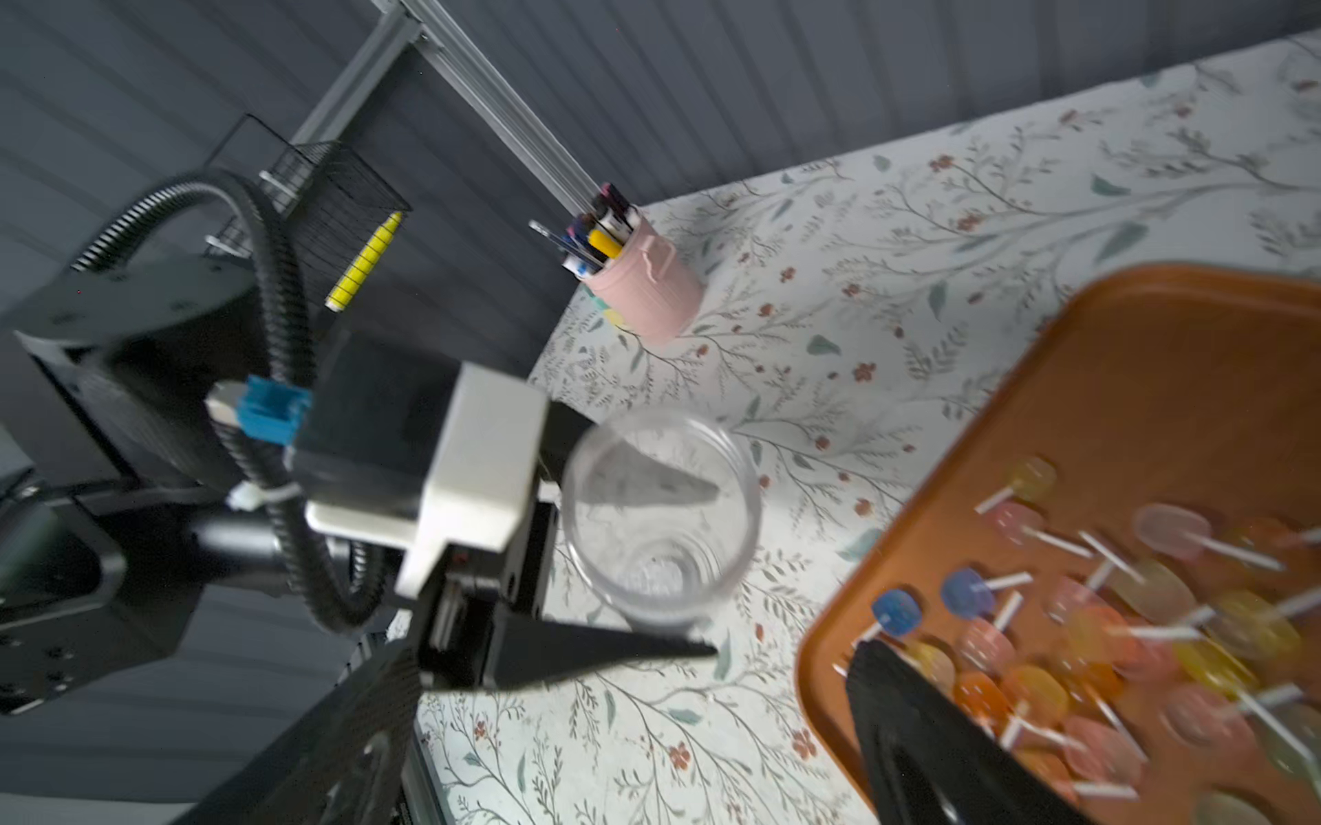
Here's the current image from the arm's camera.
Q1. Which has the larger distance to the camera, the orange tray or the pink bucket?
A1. pink bucket

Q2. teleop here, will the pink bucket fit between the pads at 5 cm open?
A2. No

